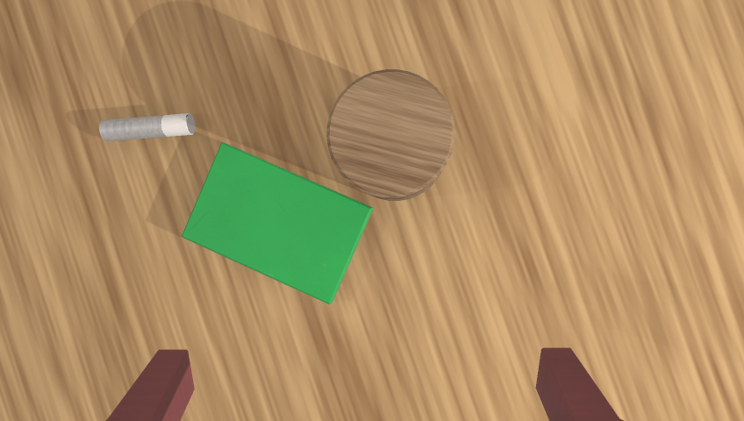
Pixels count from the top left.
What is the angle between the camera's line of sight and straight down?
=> 5°
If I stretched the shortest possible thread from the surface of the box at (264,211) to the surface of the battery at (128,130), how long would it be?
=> 1.7cm
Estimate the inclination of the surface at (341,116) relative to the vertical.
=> 90°
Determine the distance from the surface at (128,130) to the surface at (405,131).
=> 14.0cm
